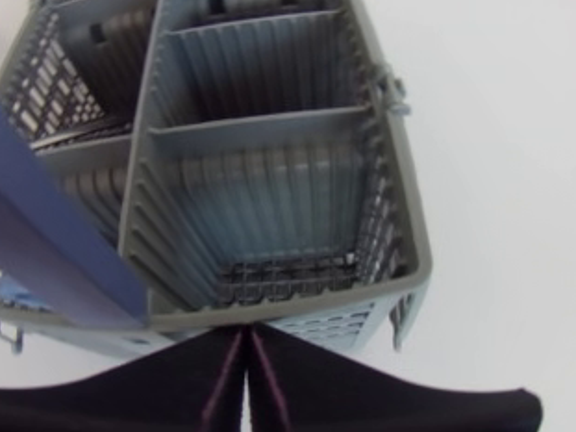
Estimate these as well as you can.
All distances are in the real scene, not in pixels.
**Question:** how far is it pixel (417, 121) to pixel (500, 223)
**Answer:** 8.3 cm

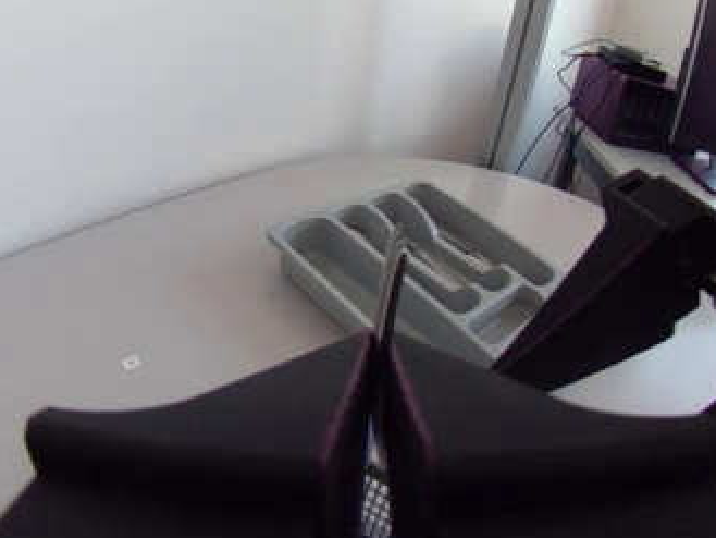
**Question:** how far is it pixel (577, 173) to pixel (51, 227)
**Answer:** 147.2 cm

